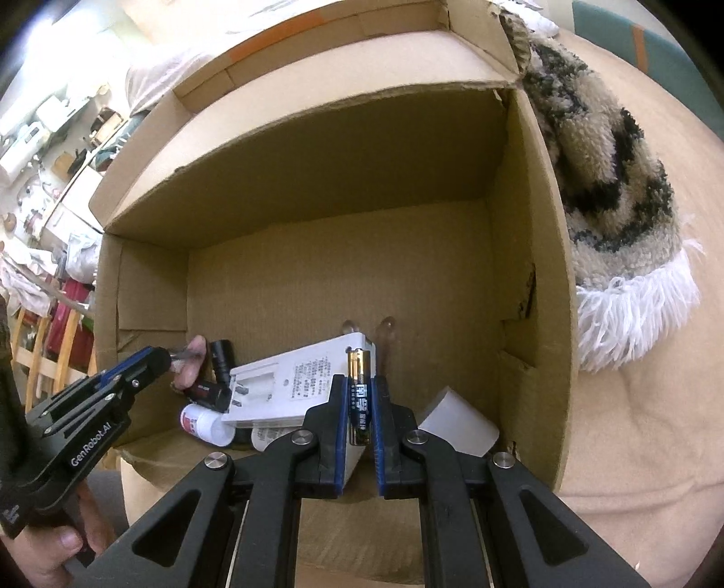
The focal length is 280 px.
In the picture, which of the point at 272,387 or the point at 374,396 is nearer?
the point at 374,396

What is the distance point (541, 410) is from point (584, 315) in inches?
3.01

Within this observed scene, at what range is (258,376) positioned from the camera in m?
0.177

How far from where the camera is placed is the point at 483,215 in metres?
0.155

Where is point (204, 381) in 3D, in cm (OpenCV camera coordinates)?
(-12.6, 5.5, 19.6)

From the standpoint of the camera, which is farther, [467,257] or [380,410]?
[467,257]

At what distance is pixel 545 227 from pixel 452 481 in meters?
0.077

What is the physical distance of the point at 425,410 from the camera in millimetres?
156

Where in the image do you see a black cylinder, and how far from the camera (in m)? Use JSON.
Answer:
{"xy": [222, 358], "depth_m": 0.198}

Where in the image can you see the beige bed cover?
(634,430)

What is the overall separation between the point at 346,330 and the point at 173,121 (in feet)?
0.944

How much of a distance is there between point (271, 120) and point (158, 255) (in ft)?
0.618

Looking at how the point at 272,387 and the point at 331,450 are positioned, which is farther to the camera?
the point at 272,387

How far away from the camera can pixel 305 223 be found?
7.67 inches

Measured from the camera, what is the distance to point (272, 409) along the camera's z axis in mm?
151

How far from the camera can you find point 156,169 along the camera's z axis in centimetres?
13.4

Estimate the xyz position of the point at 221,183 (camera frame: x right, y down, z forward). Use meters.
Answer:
(-0.075, -0.070, 0.125)

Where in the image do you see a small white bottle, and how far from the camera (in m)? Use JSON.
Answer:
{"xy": [204, 421], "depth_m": 0.171}

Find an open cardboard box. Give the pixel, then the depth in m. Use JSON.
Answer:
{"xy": [317, 181], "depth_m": 0.136}

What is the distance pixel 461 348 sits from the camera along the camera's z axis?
158mm

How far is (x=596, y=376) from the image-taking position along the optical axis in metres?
0.133
